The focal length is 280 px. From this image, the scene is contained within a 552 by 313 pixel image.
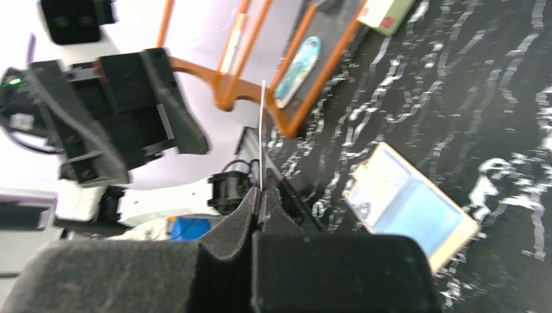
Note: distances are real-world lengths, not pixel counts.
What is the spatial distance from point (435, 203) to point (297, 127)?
0.335m

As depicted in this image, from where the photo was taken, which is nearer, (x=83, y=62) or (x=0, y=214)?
(x=83, y=62)

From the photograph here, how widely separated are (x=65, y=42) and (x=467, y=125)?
387 millimetres

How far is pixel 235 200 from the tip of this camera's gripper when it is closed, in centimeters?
38.1

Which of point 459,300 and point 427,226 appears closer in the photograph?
point 459,300

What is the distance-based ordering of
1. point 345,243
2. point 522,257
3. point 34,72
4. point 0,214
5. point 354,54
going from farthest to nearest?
point 0,214, point 354,54, point 522,257, point 34,72, point 345,243

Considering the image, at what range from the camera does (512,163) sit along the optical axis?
25.5 cm

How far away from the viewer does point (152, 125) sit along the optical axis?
0.892 ft

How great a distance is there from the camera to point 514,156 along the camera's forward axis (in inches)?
10.01

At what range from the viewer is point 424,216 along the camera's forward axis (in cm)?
31.2

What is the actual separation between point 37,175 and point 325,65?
2.414 ft

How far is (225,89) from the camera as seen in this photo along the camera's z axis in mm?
554

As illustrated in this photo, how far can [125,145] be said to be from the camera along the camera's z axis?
253 millimetres

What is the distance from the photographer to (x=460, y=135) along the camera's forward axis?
0.299 meters

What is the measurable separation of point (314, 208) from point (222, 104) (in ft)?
0.862

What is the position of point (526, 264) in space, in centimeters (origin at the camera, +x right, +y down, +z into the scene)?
(21.0, 8.8, 23.4)

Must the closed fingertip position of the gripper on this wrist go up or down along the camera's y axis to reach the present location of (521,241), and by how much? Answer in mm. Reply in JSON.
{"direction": "down", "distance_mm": 53}

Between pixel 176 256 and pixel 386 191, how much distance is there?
36.2cm

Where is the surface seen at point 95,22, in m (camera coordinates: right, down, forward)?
(-0.155, -0.117, 0.239)

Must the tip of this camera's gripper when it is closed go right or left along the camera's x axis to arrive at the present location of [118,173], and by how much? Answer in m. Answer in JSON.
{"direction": "left", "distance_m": 0.099}

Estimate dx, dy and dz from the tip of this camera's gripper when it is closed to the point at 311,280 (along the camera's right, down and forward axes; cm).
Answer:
(1.2, -0.5, -11.9)

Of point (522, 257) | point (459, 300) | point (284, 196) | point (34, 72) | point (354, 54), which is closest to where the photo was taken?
point (34, 72)

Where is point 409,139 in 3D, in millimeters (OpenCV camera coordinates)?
(168, -26, 355)

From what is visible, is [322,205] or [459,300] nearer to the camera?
[459,300]

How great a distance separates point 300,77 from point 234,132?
1.118ft

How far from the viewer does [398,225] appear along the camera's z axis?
0.337 meters

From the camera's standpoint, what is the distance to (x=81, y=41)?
239mm
